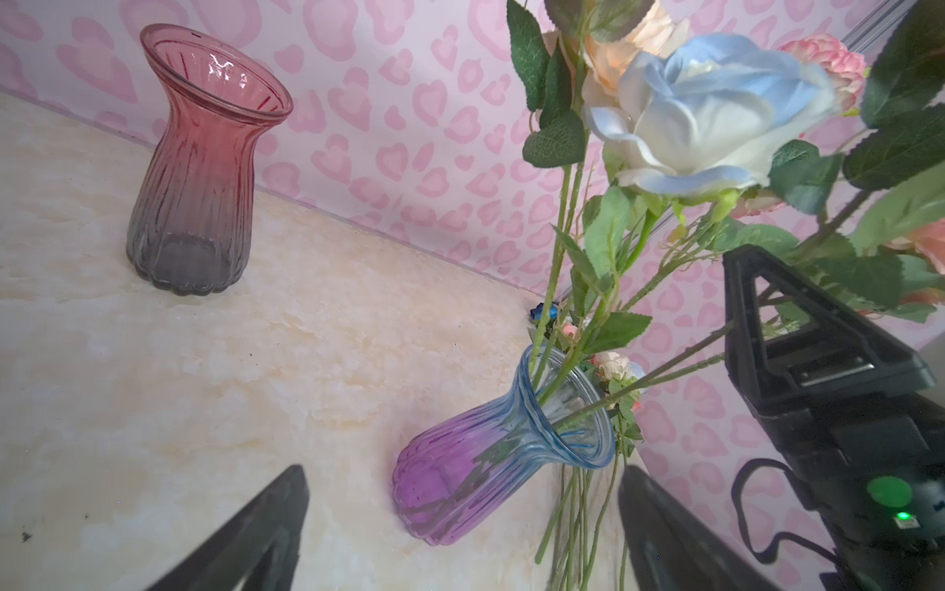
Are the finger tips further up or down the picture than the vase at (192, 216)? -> Down.
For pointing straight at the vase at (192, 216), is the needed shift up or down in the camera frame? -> Up.
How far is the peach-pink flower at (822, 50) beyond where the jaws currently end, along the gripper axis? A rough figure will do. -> 25 cm.
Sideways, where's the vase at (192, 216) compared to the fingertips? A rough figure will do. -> Left: 24 cm.
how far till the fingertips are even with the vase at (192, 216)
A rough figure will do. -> 25 cm.
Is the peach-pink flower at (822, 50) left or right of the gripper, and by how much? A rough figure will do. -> Right: 29 cm.
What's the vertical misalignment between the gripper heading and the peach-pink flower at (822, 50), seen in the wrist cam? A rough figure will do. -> Up: 13 cm.
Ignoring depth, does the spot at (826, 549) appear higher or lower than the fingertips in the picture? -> Lower.
